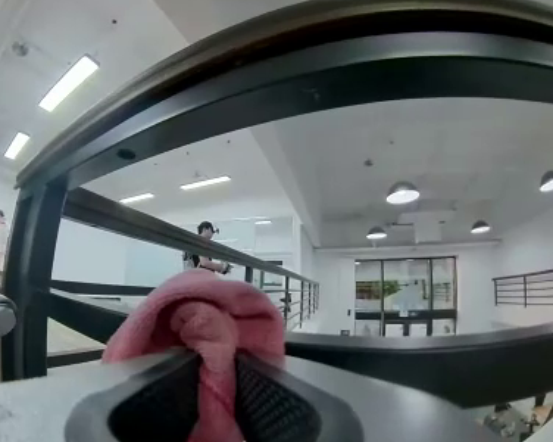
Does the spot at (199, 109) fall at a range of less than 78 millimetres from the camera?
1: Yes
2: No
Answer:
2
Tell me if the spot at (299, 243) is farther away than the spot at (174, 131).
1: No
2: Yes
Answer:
2
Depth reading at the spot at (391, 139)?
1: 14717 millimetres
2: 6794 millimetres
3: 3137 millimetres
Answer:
3
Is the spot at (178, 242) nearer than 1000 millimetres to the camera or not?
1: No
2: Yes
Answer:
2
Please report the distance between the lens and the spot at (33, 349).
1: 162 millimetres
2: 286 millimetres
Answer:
1
